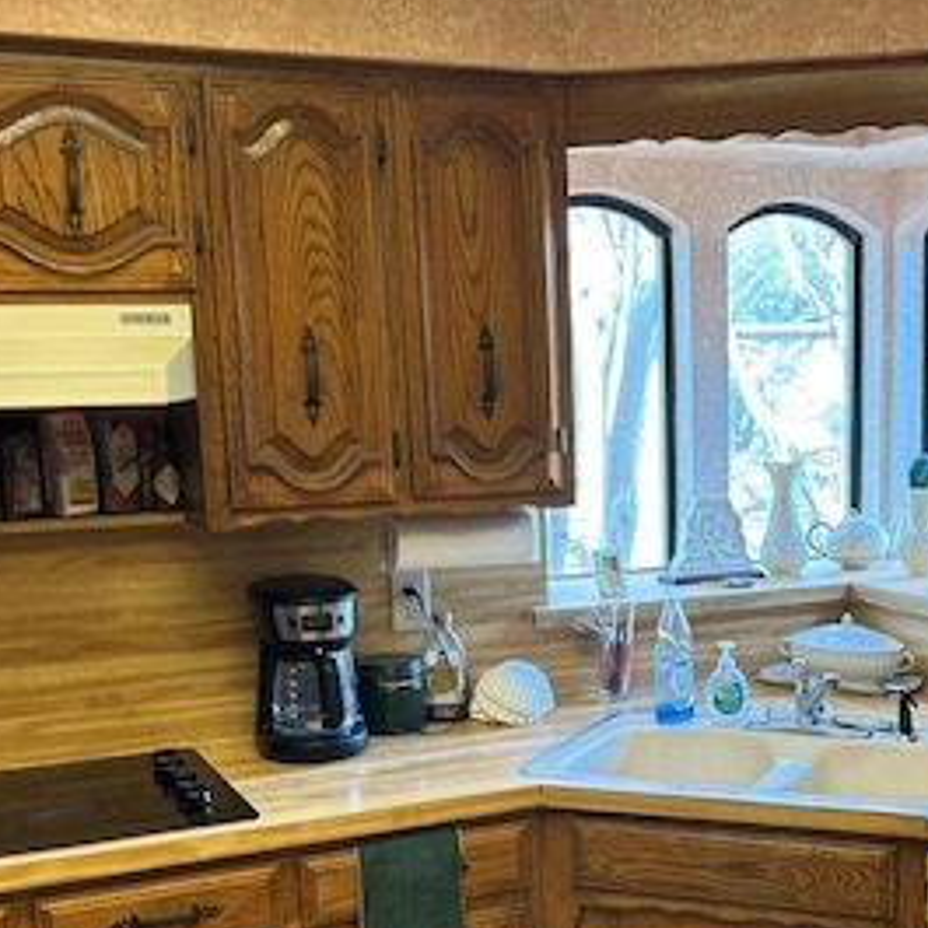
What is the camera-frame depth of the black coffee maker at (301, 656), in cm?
297.5
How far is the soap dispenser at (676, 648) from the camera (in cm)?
323.2
